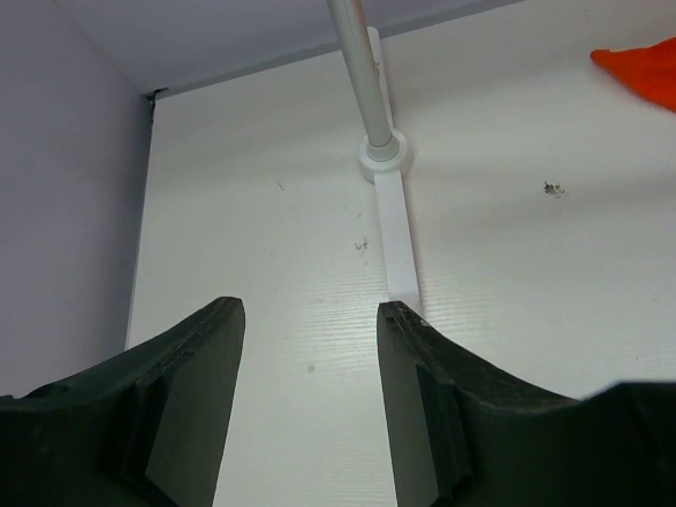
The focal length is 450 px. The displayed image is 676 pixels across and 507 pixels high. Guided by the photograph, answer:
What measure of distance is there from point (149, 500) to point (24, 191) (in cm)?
48.5

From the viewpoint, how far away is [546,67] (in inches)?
19.73

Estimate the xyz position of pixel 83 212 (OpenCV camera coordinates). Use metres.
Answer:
(-0.303, -0.049, 0.523)

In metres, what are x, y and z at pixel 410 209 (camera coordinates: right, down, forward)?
(0.077, -0.046, 0.481)

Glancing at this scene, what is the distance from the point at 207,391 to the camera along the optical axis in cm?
11.0

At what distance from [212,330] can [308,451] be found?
34.5 centimetres

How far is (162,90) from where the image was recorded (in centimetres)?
67.3

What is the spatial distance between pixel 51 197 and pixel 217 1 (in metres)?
0.309

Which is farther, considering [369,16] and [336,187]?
[369,16]

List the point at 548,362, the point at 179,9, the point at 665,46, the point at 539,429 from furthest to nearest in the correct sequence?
the point at 179,9, the point at 665,46, the point at 548,362, the point at 539,429

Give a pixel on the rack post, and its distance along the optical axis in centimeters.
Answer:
[358, 66], 36.9 centimeters

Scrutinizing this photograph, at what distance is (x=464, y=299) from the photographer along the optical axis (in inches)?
16.98

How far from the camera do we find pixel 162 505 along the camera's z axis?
81 millimetres

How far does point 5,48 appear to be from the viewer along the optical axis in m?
0.454

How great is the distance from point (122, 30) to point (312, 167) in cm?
31.9

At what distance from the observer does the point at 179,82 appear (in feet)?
2.173

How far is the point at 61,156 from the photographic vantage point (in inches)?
19.89

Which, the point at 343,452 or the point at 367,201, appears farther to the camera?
the point at 367,201
